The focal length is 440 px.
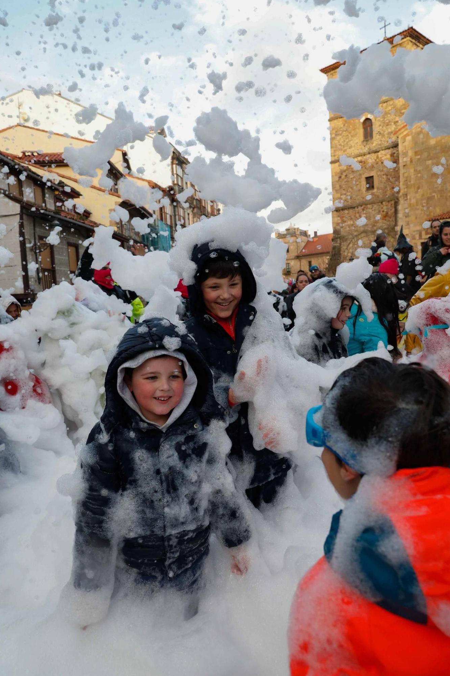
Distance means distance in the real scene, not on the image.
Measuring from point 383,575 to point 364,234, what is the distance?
27.3 m

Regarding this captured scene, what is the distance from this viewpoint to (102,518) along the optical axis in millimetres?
1559

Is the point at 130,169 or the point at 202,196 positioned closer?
the point at 202,196

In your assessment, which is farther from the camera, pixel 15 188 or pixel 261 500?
pixel 15 188

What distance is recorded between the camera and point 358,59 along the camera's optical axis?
223 centimetres

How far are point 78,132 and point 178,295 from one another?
53.2 inches

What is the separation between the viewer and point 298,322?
336cm

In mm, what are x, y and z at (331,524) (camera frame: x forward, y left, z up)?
(963, -236, -413)

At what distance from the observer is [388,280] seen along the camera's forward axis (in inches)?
149

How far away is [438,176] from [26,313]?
1759 centimetres

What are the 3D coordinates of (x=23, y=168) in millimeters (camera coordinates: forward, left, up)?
(13484, 6228, 5239)

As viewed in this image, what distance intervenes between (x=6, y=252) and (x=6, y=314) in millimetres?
516

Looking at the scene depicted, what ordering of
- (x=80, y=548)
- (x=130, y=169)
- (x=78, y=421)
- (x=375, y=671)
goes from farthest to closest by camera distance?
(x=78, y=421), (x=130, y=169), (x=80, y=548), (x=375, y=671)

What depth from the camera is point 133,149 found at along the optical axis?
9.68ft

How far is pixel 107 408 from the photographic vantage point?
1.61 metres

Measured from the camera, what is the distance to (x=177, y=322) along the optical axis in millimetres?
2197

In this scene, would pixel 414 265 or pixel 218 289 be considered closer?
pixel 218 289

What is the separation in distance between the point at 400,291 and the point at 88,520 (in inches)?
175

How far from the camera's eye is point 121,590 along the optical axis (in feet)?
5.38

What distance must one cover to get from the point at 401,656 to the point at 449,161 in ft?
58.0

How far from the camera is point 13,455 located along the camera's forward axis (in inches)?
104

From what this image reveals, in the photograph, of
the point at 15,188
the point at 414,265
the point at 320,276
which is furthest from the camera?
the point at 15,188

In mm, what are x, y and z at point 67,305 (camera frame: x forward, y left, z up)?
(3565, 1294, 268)
